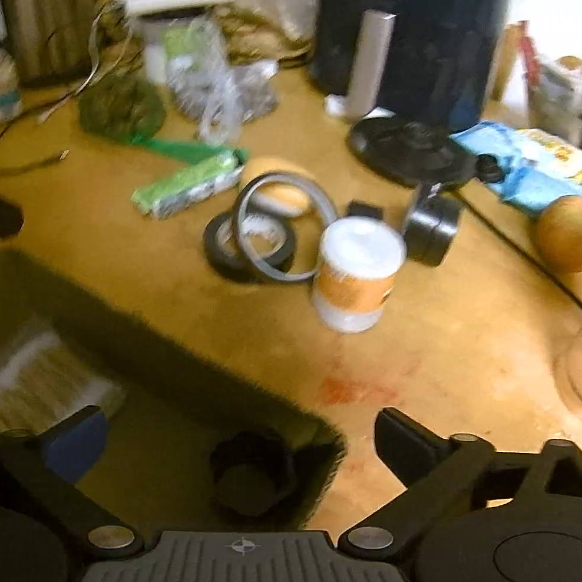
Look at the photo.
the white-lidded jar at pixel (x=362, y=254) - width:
5.1 cm.
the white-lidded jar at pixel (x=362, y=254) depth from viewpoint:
27.3 cm.
